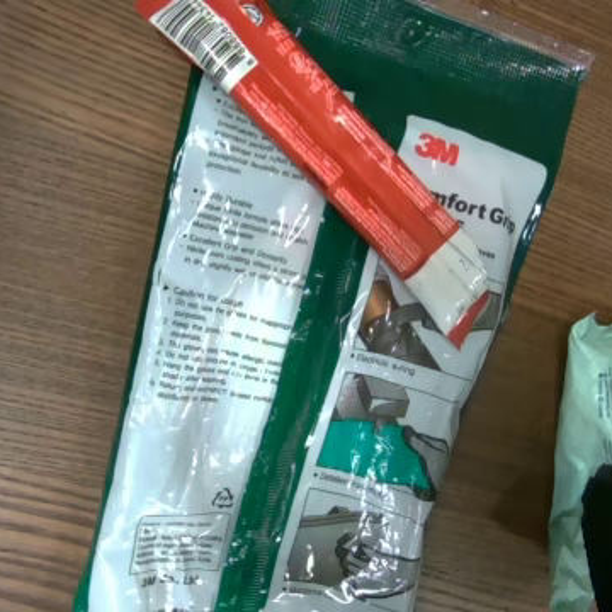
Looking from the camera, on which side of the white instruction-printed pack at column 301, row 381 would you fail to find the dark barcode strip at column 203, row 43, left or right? right
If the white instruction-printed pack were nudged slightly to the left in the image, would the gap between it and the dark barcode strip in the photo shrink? yes
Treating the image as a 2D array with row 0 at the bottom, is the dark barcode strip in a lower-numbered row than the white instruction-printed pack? no
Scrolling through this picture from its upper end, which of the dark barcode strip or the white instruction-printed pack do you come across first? the dark barcode strip
